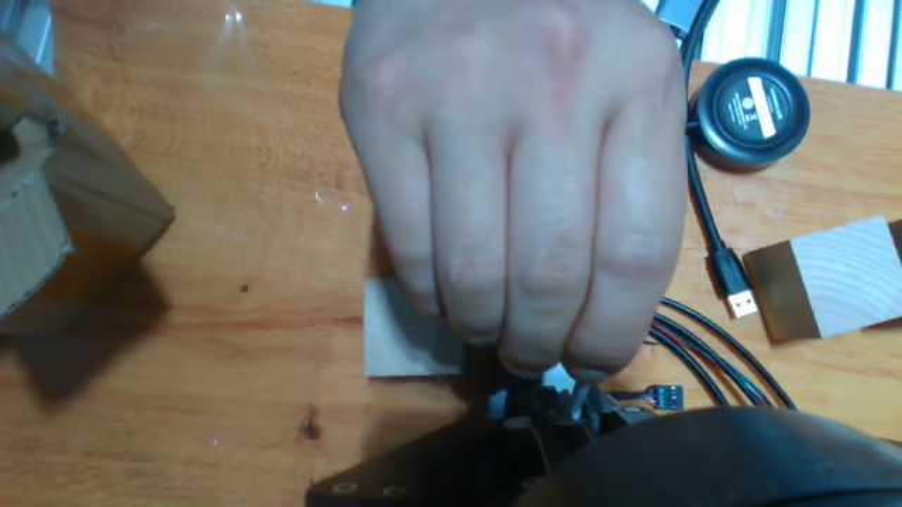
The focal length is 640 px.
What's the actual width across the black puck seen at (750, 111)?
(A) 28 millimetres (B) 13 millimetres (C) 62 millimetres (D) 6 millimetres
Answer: (C) 62 millimetres
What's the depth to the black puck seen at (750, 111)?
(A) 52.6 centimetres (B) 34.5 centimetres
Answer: (B) 34.5 centimetres
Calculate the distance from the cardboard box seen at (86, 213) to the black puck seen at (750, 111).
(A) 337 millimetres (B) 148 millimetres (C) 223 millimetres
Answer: (A) 337 millimetres
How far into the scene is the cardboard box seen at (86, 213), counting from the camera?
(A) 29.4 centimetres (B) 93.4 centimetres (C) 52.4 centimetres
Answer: (A) 29.4 centimetres
